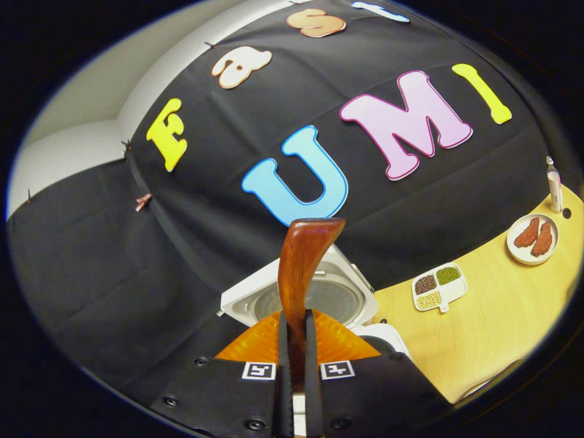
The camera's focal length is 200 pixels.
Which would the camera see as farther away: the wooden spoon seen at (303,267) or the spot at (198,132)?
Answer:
The spot at (198,132).
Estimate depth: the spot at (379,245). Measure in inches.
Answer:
Roughly 24.6 inches.
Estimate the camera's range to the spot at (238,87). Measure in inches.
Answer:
Roughly 20.8 inches.
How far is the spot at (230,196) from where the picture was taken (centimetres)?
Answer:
Roughly 65.5 centimetres.
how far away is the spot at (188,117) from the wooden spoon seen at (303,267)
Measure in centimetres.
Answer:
Roughly 79.6 centimetres.
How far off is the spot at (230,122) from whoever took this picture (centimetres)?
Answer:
Roughly 57.4 centimetres.
